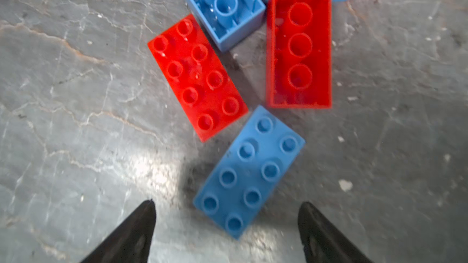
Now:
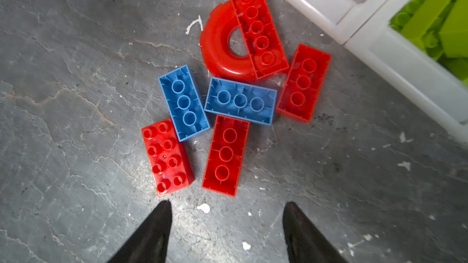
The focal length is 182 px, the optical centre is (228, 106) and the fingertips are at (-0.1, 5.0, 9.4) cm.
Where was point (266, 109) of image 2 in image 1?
out of view
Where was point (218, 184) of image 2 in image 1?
[297, 95]
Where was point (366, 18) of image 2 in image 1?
out of view
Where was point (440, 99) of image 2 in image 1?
out of view
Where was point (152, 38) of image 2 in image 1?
out of view
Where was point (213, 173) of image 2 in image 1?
[286, 80]
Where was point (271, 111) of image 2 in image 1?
out of view
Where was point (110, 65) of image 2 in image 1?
out of view
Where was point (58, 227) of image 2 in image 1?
[49, 234]
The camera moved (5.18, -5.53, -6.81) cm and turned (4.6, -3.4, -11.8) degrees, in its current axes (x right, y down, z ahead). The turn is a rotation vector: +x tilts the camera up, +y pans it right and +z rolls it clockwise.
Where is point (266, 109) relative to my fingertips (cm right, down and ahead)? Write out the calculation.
In image 1: out of view, so can't triangulate
Depth ≈ 17.1 cm
Right of the camera = (x - centre x) · depth / focal length = (266 - 228) · 17.1 / 182 = 3.6 cm
Down from the camera = (y - centre y) · depth / focal length = (109 - 106) · 17.1 / 182 = 0.3 cm
Offset = (right, down, depth) - fingertips = (3.6, 0.3, 17.1) - (-0.1, 5.0, 9.4) = (3.7, -4.7, 7.7) cm
Would the fingertips close on that exact spot? no
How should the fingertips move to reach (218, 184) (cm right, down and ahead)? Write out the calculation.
In image 1: (297, 95)
Lens distortion: small
Without the rotation = (297, 95) rotated by (-4.6, 3.4, 11.8) degrees = (309, 125)
Parallax in x = 309 - 218 = 91 px
Pixels from centre = 309 - 228 = 81 px
Depth = (focal length · move right - pixels from centre · move ahead) / parallax = (182 · 5.18 - 81 · (-6.81)) / 91 = (942.76 - (-551.61)) / 91 = 1494.37 / 91 = 16.4 cm
Right of the camera ≈ -0.8 cm
Down from the camera ≈ 6.6 cm
Offset = (right, down, depth) - fingertips = (-0.8, 6.6, 16.4) - (-0.1, 5.0, 9.4) = (-0.7, 1.6, 7.0) cm
Would the fingertips close on that exact spot? no
